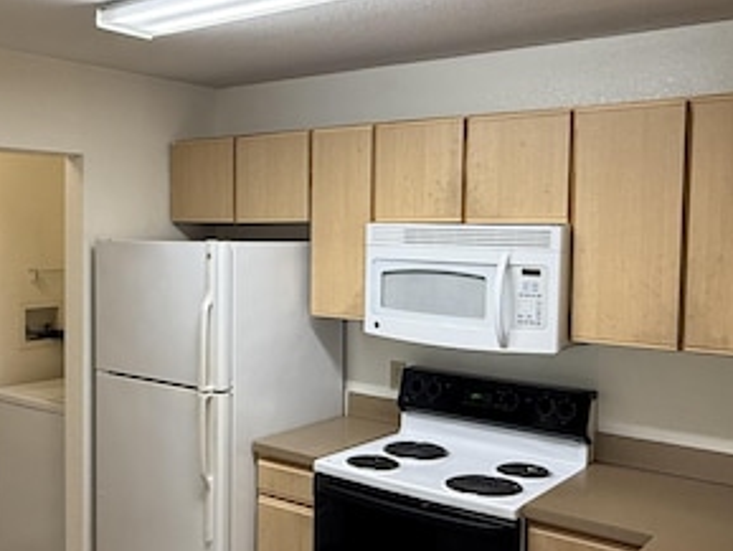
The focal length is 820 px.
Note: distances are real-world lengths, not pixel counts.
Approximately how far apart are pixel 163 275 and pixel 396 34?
1250 millimetres

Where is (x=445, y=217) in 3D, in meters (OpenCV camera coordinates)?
(0.26, -0.20, 2.91)

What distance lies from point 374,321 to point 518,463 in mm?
704

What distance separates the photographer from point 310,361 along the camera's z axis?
3422 mm

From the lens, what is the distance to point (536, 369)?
10.2 feet

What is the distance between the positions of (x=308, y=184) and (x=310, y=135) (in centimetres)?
19

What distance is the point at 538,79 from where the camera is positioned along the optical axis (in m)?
3.08

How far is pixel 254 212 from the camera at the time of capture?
342cm

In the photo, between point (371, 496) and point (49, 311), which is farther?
point (49, 311)

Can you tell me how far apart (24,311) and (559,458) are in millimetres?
2901

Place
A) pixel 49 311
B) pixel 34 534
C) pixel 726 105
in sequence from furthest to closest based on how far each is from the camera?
pixel 49 311, pixel 34 534, pixel 726 105

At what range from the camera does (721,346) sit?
2478mm

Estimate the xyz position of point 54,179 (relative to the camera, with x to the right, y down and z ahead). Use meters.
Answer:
(-1.72, -0.53, 4.37)

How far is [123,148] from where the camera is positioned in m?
3.49

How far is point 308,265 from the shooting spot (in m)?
3.38

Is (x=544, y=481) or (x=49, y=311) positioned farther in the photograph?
(x=49, y=311)

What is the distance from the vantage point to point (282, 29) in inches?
107

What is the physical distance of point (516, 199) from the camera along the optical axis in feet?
9.11

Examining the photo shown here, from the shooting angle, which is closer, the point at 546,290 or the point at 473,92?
the point at 546,290

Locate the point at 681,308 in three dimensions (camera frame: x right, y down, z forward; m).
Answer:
(0.92, 0.10, 2.54)

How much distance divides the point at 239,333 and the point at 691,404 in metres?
1.58

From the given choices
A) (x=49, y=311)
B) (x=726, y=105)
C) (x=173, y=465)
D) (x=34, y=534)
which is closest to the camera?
(x=726, y=105)

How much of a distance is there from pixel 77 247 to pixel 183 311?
2.09ft
